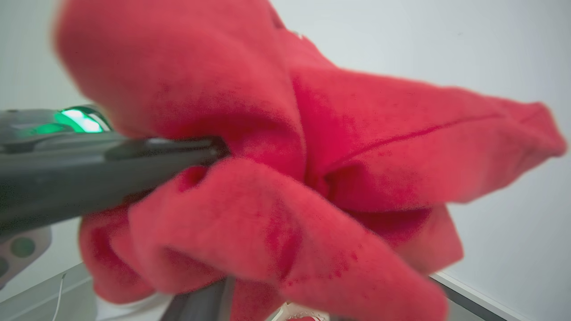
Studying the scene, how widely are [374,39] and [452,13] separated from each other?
6.09 inches

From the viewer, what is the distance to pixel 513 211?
1.321ft

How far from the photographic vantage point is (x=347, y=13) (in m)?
0.506

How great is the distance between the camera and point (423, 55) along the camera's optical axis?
42.3cm

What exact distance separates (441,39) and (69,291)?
1068 millimetres

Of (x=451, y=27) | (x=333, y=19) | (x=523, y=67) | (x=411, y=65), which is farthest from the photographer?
(x=333, y=19)

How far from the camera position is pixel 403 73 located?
46.6 cm

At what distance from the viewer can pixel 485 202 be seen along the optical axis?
436 millimetres

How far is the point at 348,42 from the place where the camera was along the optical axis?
533mm

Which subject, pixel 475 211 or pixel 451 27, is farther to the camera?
pixel 475 211

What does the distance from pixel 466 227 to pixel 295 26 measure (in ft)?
2.280

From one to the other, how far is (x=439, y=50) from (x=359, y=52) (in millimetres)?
178

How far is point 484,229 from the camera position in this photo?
0.456 m

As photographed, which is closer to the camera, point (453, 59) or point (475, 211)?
point (453, 59)

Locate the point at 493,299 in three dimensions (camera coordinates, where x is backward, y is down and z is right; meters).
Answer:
(-0.488, 0.289, 0.496)

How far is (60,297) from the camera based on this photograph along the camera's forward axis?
21.91 inches

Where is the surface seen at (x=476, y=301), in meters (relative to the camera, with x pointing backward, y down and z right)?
(-0.516, 0.308, 0.477)
